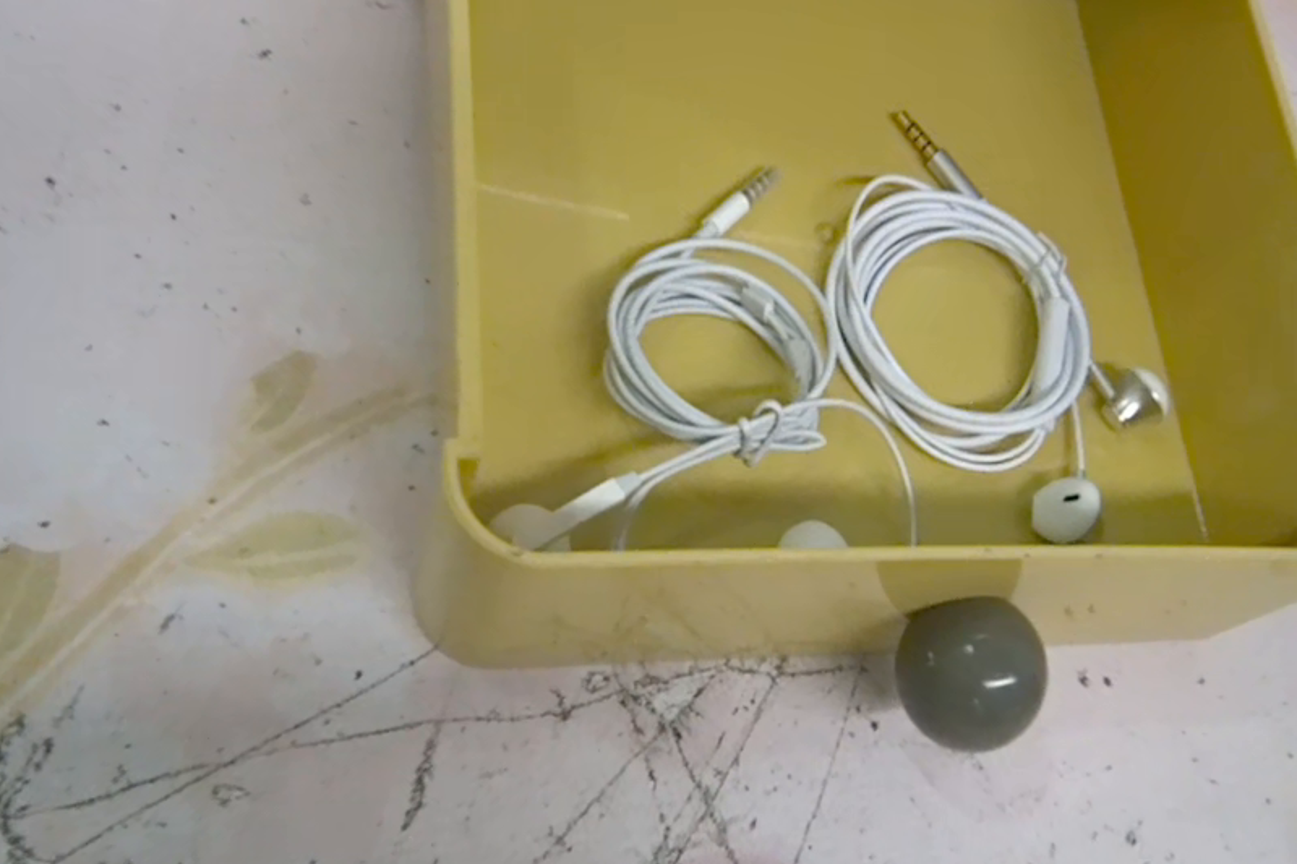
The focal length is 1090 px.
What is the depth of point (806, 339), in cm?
25.6
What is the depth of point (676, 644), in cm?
20.7
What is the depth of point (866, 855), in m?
0.221
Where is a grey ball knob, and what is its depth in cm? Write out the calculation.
Pixel: (970, 644)
Endpoints: (897, 674), (1046, 674)
Size in the image = 1046 - 897 = 149 px
Actual size ≈ 2.7 cm
Depth = focal length · actual size / size in the image = 1090 · 2.7 / 149 = 19.8 cm
